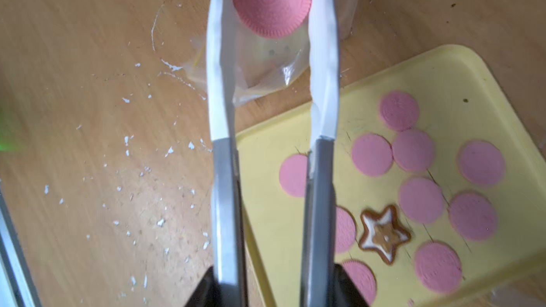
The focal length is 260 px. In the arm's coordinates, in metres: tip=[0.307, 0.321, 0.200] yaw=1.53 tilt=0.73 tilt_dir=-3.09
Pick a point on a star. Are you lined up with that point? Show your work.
Star: at (384, 235)
Where the gripper would land if it went straight down: (283, 230)
Offset right in the image ≈ 0.100 m
Offset up in the image ≈ -0.002 m
Image right, in the arm's axes = (cos(yaw), sin(yaw)) = (cos(1.53), sin(1.53)) = (0.041, 0.999)
Image up, in the arm's axes = (-sin(yaw), cos(yaw)) = (-0.999, 0.041)
Move = offset right · image right + offset up · image up = 0.100 · (0.041, 0.999) + (-0.002) · (-0.999, 0.041) = (0.006, 0.100) m
Target = tip + move = (0.307, 0.321) + (0.006, 0.100) = (0.313, 0.421) m
Distance to move = √(0.006² + 0.100²) = 0.100 m
Lined up (within 0.02 m)? 0.100 ≥ 0.02, so no
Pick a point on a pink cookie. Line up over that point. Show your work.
Pink cookie: at (371, 153)
Where the gripper would land if it went straight down: (283, 230)
Offset right in the image ≈ 0.094 m
Offset up in the image ≈ 0.077 m
Image right, in the arm's axes = (cos(yaw), sin(yaw)) = (cos(1.53), sin(1.53)) = (0.041, 0.999)
Image up, in the arm's axes = (-sin(yaw), cos(yaw)) = (-0.999, 0.041)
Move = offset right · image right + offset up · image up = 0.094 · (0.041, 0.999) + 0.077 · (-0.999, 0.041) = (-0.073, 0.097) m
Target = tip + move = (0.307, 0.321) + (-0.073, 0.097) = (0.234, 0.418) m
Distance to move = √((-0.073)² + 0.097²) = 0.121 m
Lined up before moving (within 0.02 m)? 0.121 ≥ 0.02, so no
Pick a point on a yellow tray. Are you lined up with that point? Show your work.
Yellow tray: at (467, 110)
Where the gripper would land if it went straight down: (283, 230)
Offset right in the image ≈ 0.198 m
Offset up in the image ≈ 0.119 m
Image right, in the arm's axes = (cos(yaw), sin(yaw)) = (cos(1.53), sin(1.53)) = (0.041, 0.999)
Image up, in the arm's axes = (-sin(yaw), cos(yaw)) = (-0.999, 0.041)
Move = offset right · image right + offset up · image up = 0.198 · (0.041, 0.999) + 0.119 · (-0.999, 0.041) = (-0.111, 0.203) m
Target = tip + move = (0.307, 0.321) + (-0.111, 0.203) = (0.196, 0.524) m
Distance to move = √((-0.111)² + 0.203²) = 0.231 m
Lined up (within 0.02 m)? 0.231 ≥ 0.02, so no
